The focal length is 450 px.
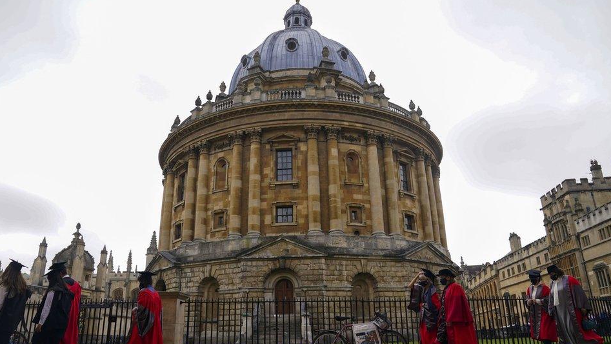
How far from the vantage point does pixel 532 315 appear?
1093cm

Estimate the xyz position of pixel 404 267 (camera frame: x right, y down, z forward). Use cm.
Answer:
(603, 583, 2731)

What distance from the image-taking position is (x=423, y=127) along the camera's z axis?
33756 mm

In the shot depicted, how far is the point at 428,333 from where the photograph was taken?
9.14m

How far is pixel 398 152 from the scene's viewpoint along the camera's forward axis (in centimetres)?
3224

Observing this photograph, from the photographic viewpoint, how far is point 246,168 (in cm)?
2991

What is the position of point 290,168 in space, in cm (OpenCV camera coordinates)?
(-100, -26, 2996)

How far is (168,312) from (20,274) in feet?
16.6

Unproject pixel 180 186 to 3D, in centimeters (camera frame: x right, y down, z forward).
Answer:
(-975, 110, 3471)

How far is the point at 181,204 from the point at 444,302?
26.7 meters

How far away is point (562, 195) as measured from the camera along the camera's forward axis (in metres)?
47.2

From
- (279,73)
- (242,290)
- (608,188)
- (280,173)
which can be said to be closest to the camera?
(242,290)

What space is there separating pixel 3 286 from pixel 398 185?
25949 millimetres

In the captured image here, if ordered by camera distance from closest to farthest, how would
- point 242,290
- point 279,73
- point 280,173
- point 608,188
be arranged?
point 242,290 → point 280,173 → point 279,73 → point 608,188

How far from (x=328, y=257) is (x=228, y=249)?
6.21 meters

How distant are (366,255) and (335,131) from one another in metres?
8.56

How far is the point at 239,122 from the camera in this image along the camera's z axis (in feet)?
101

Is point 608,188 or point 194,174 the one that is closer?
point 194,174

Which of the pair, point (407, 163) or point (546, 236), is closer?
point (407, 163)

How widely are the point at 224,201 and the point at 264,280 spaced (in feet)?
22.4

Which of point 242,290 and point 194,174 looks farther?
point 194,174

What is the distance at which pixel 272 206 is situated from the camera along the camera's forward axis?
93.9 ft

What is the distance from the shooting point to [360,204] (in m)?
29.1
